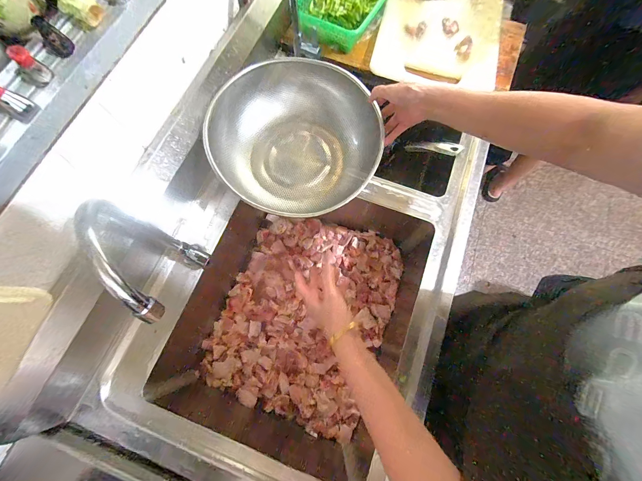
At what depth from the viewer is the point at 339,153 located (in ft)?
2.01

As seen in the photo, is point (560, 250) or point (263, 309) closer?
point (263, 309)

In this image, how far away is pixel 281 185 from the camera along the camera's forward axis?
0.59 m

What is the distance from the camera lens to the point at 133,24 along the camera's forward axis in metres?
0.39

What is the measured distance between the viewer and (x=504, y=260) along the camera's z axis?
136.4cm

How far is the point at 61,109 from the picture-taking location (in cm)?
34.1

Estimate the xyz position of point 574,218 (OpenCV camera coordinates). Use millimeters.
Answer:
(1279, -108, 1375)

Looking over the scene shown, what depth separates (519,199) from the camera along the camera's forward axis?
1420 millimetres

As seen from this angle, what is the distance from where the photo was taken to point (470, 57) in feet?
2.16

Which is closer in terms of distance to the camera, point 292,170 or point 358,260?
point 292,170

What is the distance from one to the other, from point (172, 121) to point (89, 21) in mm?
156

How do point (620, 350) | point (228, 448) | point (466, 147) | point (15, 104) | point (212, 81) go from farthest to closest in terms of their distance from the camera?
point (466, 147)
point (212, 81)
point (228, 448)
point (15, 104)
point (620, 350)

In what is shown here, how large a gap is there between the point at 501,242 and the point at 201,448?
1.50m

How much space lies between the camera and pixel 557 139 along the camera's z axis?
1.193 feet

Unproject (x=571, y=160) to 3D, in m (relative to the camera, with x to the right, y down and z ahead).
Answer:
(0.332, -0.106, 0.361)

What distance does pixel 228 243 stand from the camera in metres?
0.78

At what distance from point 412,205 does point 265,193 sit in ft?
1.03

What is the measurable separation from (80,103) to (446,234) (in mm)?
635

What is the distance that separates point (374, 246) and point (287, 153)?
0.34 metres

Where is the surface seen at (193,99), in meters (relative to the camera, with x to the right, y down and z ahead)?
(-0.242, -0.268, 0.517)

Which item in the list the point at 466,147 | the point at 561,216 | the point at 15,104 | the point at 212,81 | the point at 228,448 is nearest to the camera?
the point at 15,104

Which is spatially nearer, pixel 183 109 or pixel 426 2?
pixel 183 109

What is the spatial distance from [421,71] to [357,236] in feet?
1.44
